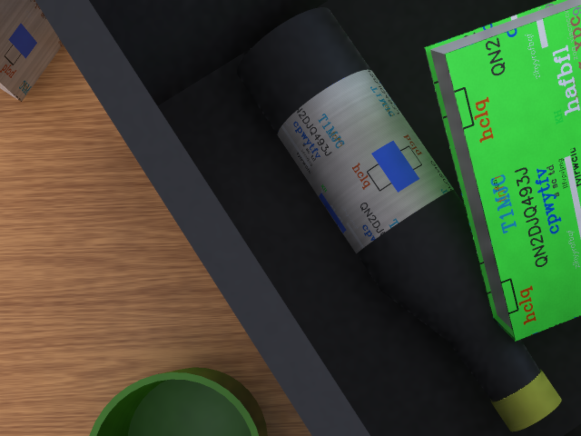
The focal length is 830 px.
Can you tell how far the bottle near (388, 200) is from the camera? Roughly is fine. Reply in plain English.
Approximately 40 cm.
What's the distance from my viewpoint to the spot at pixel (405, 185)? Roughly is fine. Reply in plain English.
It's roughly 40 cm from the lens.
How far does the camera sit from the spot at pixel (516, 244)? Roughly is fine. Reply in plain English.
37 cm from the camera.
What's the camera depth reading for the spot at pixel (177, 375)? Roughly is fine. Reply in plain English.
It's about 37 cm away.
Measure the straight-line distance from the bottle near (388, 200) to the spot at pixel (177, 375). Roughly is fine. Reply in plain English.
approx 13 cm
